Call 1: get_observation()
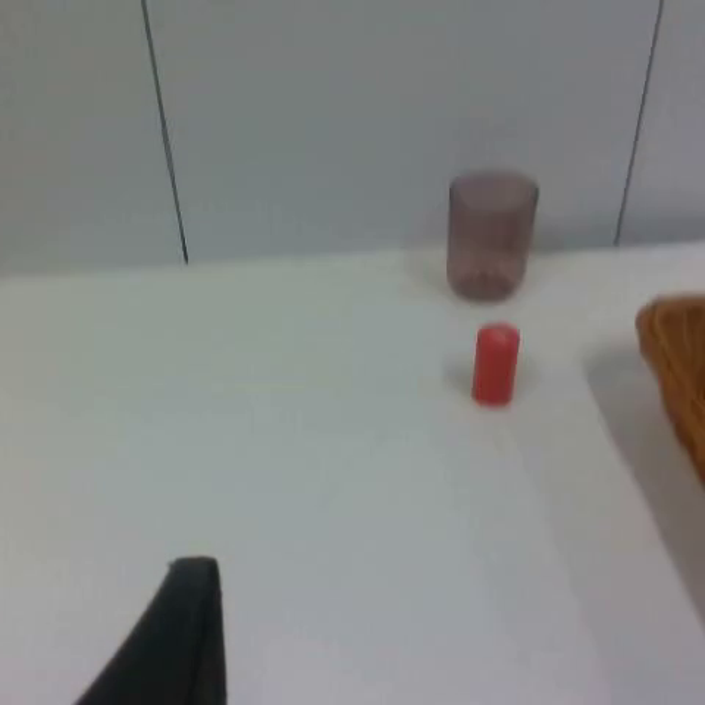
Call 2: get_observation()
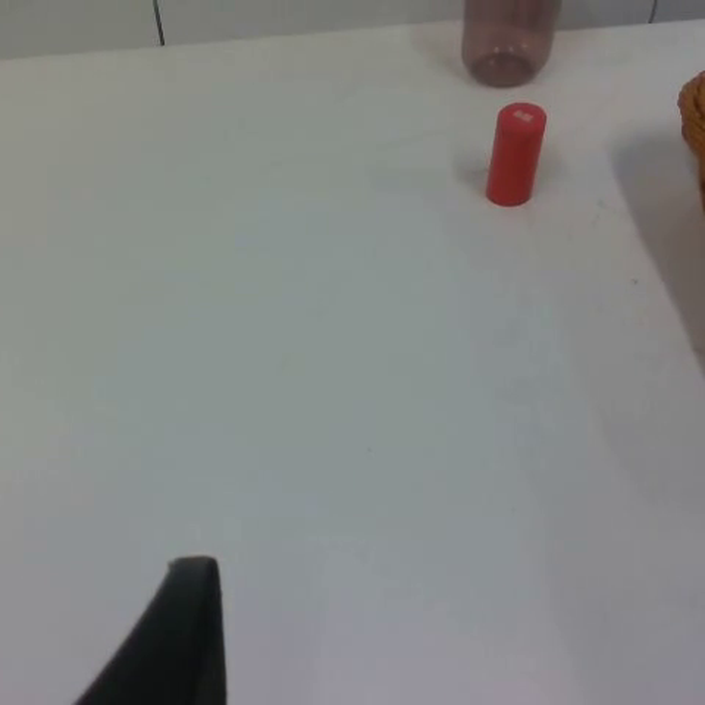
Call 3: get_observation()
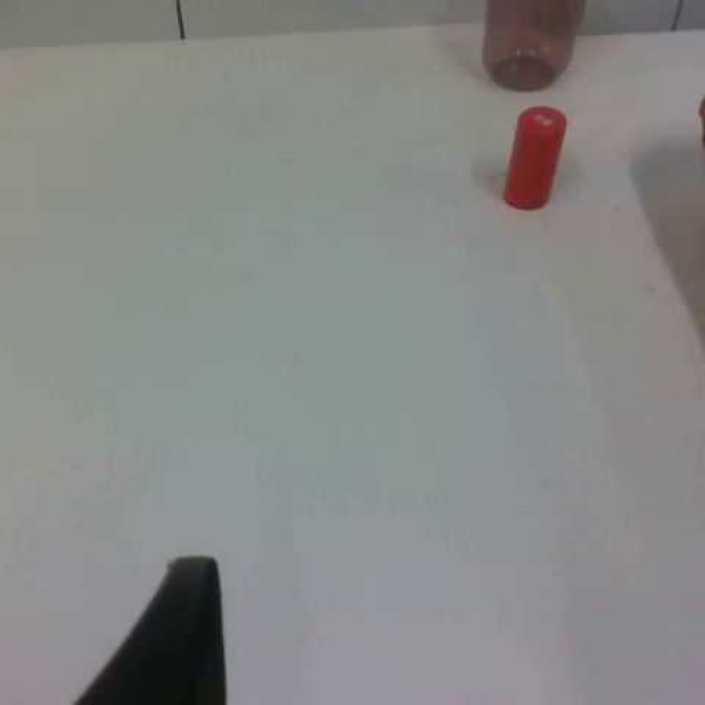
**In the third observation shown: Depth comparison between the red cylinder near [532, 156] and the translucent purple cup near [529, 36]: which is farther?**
The translucent purple cup

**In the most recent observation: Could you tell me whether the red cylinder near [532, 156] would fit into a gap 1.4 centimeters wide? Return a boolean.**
False

